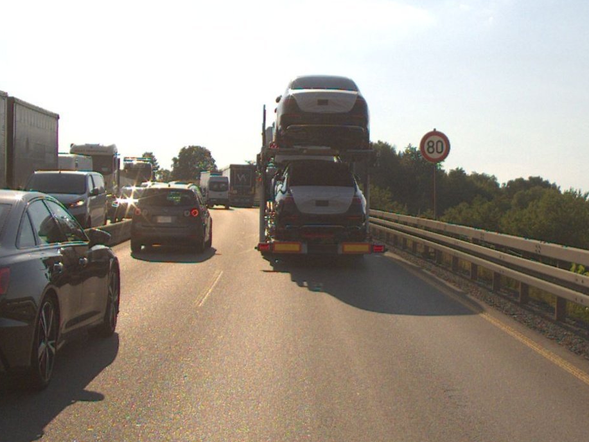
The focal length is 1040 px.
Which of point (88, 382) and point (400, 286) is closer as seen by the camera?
point (88, 382)

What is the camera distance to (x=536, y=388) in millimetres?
8169

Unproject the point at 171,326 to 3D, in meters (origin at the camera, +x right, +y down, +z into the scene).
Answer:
(-1.34, 1.09, 11.44)

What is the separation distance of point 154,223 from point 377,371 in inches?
603

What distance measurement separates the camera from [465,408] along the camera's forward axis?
294 inches

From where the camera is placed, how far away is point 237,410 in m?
7.28

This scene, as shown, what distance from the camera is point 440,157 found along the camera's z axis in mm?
24994

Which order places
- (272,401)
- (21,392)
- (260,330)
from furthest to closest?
(260,330) > (272,401) > (21,392)

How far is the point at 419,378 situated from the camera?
8564 mm

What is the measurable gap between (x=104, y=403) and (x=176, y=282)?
9246 millimetres

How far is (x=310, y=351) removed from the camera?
10.0 m

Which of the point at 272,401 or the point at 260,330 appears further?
the point at 260,330

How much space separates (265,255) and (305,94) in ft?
17.5

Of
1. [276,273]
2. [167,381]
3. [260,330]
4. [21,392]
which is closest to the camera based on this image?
[21,392]

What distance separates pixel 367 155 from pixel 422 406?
16.1m

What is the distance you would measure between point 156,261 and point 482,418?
14.6 meters

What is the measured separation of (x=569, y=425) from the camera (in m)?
6.98

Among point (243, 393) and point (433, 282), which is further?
point (433, 282)

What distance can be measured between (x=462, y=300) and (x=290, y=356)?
5.72 metres

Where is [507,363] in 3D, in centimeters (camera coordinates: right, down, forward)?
(193, 123, 935)

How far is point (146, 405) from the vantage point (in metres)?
7.38

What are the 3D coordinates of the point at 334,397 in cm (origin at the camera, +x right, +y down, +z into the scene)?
(30, 126, 777)

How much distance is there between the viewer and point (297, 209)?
2005cm
